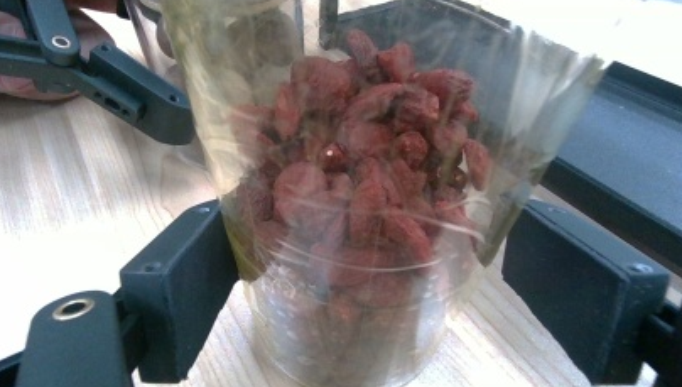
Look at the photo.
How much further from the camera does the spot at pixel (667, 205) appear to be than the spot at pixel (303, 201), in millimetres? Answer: 81
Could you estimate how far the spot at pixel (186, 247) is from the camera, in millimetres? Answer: 72
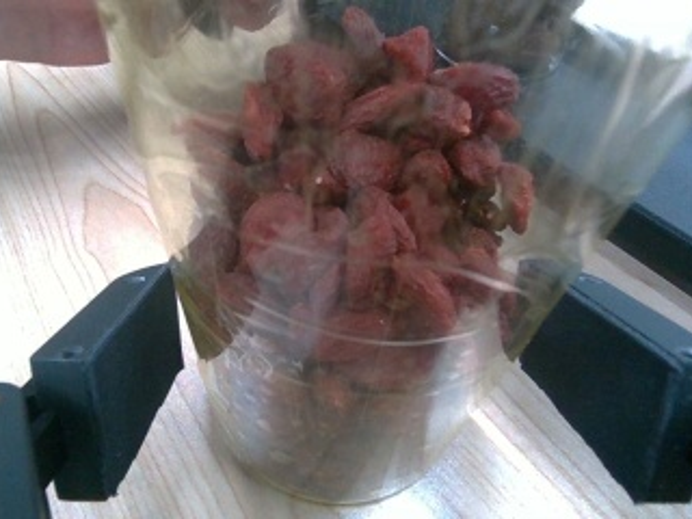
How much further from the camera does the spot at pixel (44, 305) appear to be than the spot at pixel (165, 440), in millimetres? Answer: 25
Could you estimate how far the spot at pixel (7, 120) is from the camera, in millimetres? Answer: 236
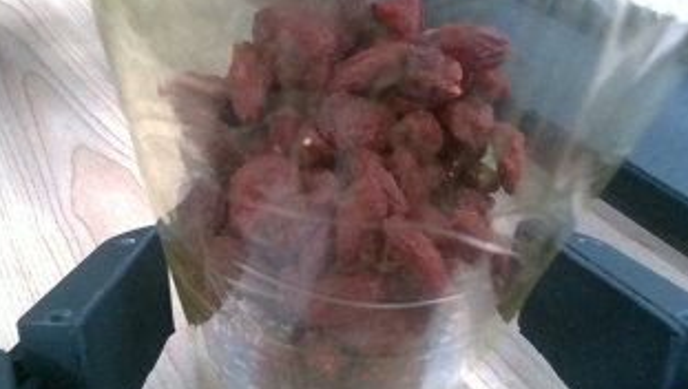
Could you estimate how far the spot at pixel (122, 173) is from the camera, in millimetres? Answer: 201
